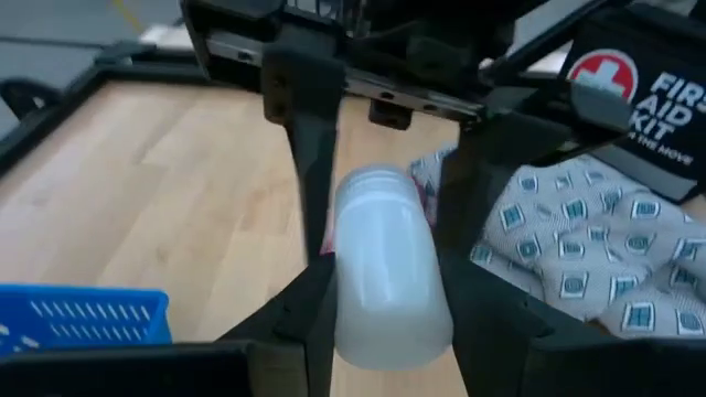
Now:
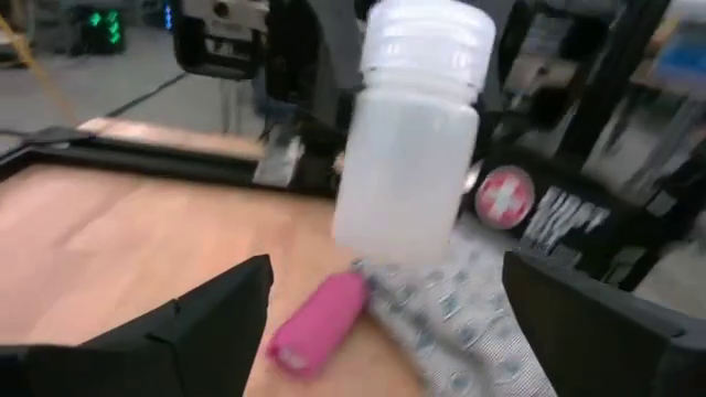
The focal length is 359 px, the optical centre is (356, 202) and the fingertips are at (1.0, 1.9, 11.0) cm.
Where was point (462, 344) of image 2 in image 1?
[522, 259]
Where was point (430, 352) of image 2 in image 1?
[487, 264]
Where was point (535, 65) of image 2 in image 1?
out of view
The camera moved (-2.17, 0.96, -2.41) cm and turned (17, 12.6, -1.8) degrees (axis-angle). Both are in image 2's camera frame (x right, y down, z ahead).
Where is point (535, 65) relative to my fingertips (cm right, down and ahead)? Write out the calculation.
Match in image 1: out of view, so can't triangulate
Depth by eye ~ 15.7 cm
Right of the camera = (x - centre x) * depth / focal length = (535 - 356) * 15.7 / 359 = 7.8 cm
Down from the camera = (y - centre y) * depth / focal length = (65 - 202) * 15.7 / 359 = -6.0 cm
From the fingertips = (right, down, depth) - fingertips = (7.8, -6.0, 15.7) - (1.0, 1.9, 11.0) = (6.8, -7.9, 4.7) cm
Is that point where the fingertips would close? no
